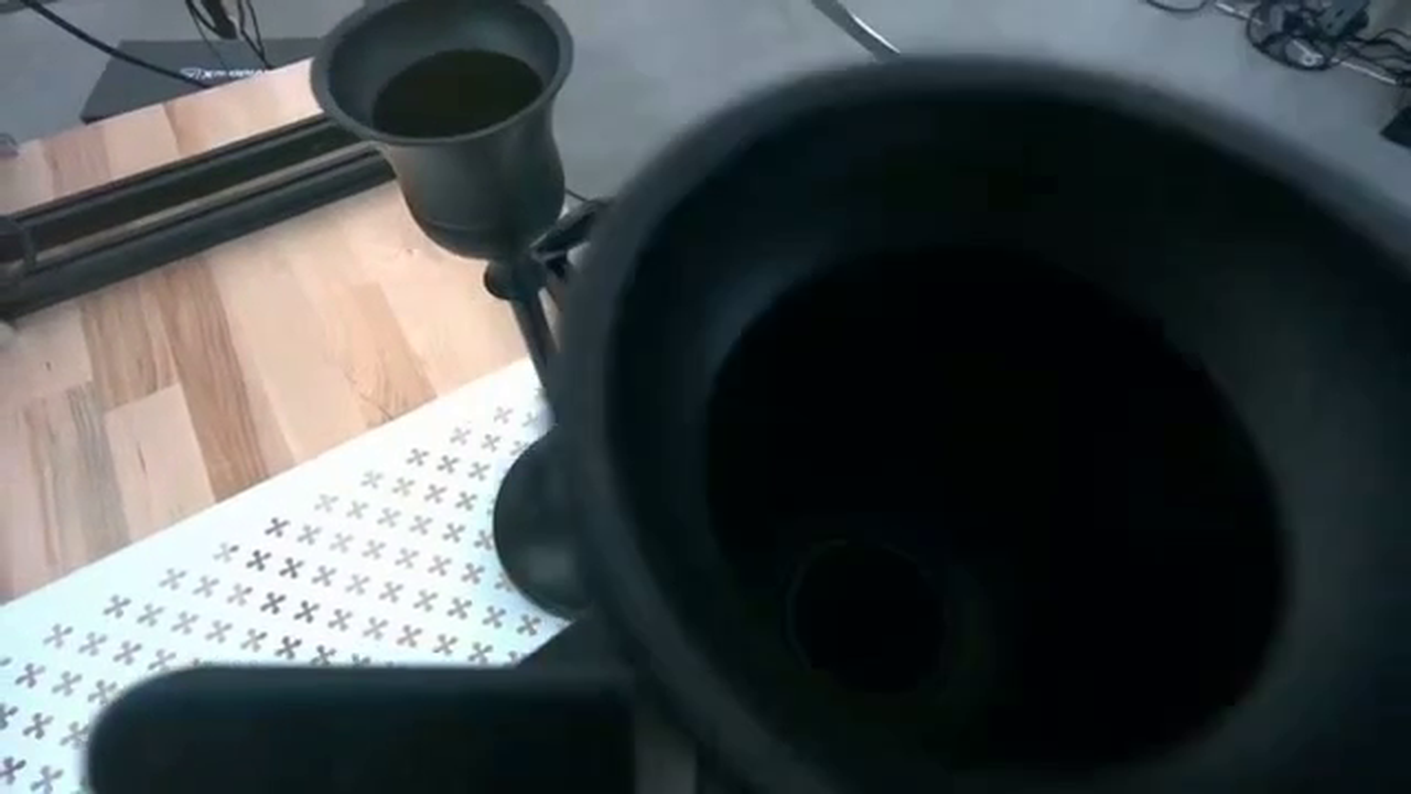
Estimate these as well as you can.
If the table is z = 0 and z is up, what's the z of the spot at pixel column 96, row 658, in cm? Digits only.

16

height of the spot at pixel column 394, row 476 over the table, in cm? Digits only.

16

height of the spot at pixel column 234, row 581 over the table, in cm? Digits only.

16

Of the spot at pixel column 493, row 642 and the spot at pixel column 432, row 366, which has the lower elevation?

spot at pixel column 432, row 366

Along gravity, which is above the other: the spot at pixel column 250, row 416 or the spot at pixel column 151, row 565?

spot at pixel column 151, row 565

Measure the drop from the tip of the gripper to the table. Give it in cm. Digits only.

28

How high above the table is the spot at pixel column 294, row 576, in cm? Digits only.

16

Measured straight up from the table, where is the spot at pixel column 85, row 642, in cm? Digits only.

16

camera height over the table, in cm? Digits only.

38

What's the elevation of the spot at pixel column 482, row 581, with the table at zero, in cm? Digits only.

16

